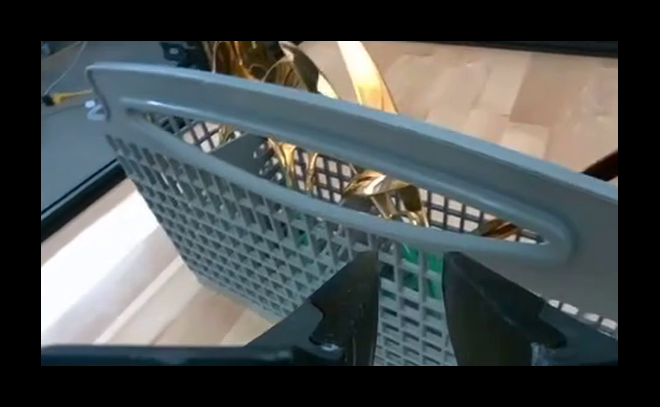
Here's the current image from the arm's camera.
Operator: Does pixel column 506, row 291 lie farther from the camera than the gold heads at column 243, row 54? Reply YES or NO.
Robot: NO
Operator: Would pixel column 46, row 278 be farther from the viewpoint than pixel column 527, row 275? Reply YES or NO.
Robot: YES
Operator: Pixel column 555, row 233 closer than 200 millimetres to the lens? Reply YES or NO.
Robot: YES
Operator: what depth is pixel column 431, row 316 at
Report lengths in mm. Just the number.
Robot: 182
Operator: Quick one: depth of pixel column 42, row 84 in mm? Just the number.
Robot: 3221
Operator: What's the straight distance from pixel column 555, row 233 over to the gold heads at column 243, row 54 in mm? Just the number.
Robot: 201
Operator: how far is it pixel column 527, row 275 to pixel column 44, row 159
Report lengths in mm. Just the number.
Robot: 2824
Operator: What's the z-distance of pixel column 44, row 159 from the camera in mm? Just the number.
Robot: 2394
